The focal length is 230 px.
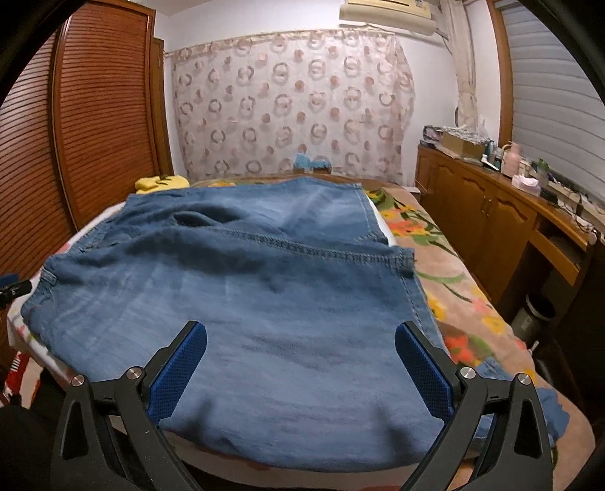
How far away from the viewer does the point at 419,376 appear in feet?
0.285

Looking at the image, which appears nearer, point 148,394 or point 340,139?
point 148,394

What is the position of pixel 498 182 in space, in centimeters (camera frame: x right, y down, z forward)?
(96.8, -38.6, 81.5)

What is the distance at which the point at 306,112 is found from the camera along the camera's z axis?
1.735 meters

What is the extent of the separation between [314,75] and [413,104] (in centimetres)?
85.7

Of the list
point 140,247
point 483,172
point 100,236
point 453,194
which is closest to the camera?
point 140,247

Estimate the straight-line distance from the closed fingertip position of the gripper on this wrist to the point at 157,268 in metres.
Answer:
0.222

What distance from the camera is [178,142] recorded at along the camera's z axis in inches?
77.72

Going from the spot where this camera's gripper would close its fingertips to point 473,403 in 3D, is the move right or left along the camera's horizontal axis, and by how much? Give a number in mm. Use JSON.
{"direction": "right", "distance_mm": 54}

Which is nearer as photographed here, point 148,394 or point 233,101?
point 148,394

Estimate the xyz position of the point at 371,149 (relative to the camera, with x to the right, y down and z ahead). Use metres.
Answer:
(0.600, -0.947, 1.798)

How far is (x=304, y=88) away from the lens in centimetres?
161.3

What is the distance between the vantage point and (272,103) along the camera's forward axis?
1.712 metres

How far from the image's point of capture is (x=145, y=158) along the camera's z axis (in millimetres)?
1089

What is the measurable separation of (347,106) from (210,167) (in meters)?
1.382

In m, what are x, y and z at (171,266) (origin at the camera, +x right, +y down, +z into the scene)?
(-0.157, 0.005, 0.263)

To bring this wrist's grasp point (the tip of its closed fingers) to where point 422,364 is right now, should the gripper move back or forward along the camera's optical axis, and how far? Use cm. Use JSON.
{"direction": "back", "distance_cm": 4.3}

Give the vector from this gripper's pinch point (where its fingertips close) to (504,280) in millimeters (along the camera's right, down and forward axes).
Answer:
(939, 48, 669)

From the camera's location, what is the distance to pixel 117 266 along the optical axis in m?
0.260

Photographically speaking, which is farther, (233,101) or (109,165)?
(233,101)

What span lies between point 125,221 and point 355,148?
6.201 ft

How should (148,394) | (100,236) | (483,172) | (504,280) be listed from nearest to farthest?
(148,394) → (100,236) → (504,280) → (483,172)

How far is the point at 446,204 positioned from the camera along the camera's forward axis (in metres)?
1.377

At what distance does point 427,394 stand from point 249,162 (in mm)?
2228

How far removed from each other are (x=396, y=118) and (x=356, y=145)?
0.433 m

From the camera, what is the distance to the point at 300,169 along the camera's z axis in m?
1.862

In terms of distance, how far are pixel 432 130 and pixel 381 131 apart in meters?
0.440
